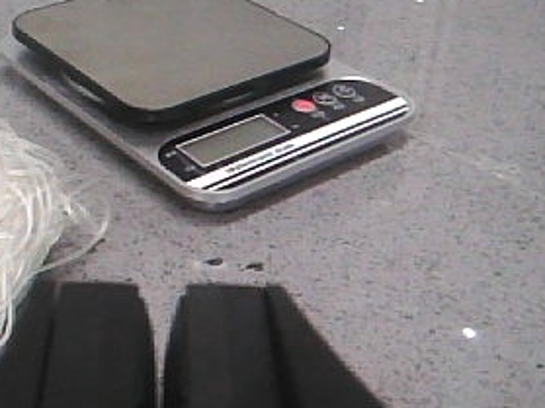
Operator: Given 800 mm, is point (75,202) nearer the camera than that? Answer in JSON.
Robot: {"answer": true}
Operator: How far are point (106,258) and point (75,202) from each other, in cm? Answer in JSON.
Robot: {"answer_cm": 4.1}
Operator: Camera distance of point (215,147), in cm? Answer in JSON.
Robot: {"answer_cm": 44.7}
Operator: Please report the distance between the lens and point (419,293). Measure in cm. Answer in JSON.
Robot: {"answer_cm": 40.4}
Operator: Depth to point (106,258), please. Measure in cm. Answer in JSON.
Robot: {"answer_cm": 40.7}
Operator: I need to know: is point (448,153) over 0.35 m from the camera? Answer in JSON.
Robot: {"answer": true}
